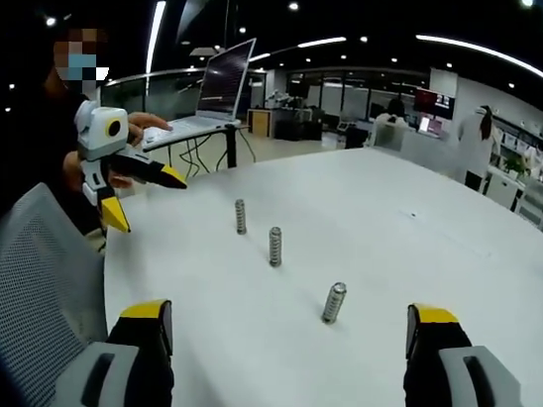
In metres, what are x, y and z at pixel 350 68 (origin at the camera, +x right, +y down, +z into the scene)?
(2.191, -3.966, 4.880)

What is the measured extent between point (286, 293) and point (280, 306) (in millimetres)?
21

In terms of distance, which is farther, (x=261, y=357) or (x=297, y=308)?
(x=297, y=308)

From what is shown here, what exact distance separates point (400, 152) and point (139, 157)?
4.196 feet

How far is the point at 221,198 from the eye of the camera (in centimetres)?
46.2

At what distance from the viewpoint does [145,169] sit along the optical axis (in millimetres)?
262

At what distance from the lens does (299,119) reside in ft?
16.72

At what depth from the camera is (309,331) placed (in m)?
0.19

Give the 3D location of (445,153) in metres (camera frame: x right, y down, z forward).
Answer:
(0.990, -0.307, 0.880)

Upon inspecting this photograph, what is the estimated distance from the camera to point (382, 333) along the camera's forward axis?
17.4 centimetres

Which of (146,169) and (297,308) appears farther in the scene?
(146,169)

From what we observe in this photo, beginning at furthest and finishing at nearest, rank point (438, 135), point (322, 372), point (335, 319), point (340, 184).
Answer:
1. point (438, 135)
2. point (340, 184)
3. point (335, 319)
4. point (322, 372)

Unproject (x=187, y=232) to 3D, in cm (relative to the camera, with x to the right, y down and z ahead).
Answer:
(-14.7, 4.9, 34.6)

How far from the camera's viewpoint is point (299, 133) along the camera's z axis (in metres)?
5.08

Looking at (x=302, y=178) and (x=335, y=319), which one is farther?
(x=302, y=178)

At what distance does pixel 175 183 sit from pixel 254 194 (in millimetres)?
225

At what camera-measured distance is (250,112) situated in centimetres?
528.9

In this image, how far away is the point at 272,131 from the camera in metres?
5.02

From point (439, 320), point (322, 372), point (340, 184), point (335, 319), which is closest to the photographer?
point (439, 320)

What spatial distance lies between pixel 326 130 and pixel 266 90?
2.23 metres

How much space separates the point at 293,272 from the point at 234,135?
60.6cm

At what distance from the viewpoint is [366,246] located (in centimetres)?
31.5

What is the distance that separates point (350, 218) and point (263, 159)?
323.3cm
